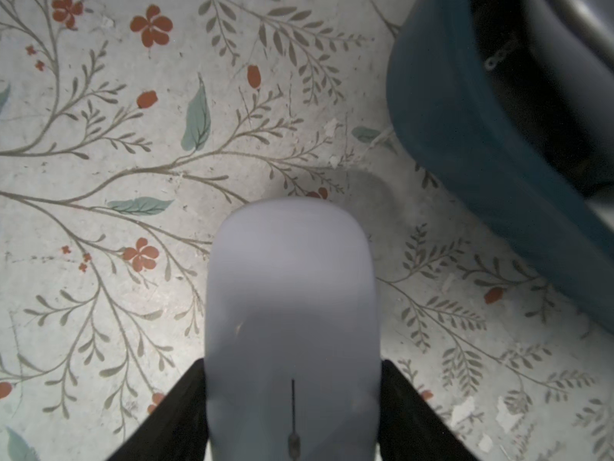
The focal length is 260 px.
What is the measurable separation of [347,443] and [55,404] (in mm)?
148

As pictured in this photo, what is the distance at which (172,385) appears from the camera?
5.17 inches

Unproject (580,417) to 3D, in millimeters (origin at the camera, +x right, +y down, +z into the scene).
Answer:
(154, 98, 155)

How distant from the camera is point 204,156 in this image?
121mm

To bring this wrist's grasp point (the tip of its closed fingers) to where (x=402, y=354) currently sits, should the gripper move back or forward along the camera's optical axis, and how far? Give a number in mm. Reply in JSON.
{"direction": "forward", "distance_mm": 45}

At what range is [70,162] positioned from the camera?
0.376ft

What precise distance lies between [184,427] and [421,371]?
0.121m

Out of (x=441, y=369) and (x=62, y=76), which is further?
(x=441, y=369)

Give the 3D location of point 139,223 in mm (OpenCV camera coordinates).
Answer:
(-81, -3, 121)

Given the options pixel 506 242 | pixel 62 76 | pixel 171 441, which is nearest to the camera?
pixel 171 441

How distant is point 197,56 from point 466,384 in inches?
8.19

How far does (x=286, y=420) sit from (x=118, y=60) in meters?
0.151

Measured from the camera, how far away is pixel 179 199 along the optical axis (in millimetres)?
122

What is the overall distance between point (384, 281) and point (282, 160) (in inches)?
3.05

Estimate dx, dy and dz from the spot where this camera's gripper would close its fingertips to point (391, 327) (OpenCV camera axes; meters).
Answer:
(0.047, -0.001, 0.043)

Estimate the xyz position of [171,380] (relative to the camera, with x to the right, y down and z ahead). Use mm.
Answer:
(-70, 72, 131)

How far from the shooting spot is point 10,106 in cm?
11.0

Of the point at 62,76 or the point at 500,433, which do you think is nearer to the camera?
the point at 62,76

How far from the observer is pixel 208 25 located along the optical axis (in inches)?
4.52

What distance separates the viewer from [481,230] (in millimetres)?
136

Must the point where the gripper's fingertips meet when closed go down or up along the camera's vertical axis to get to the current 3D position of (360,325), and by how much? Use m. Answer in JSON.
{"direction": "up", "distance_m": 0.022}

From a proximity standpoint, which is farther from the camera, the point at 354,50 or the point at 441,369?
the point at 441,369

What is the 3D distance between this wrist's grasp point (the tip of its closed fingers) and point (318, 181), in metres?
0.079

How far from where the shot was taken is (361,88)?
0.125 meters

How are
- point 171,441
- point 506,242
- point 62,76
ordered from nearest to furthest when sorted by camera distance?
point 171,441 < point 62,76 < point 506,242

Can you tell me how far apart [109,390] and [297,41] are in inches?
7.27

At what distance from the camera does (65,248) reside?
0.387 ft
